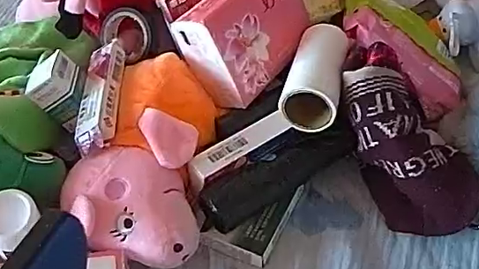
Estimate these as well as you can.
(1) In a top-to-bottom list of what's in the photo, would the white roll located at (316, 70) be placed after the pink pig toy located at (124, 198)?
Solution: No.
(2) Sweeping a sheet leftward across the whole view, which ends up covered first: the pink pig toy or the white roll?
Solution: The white roll.
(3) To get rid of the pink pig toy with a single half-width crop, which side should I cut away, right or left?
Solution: Left.
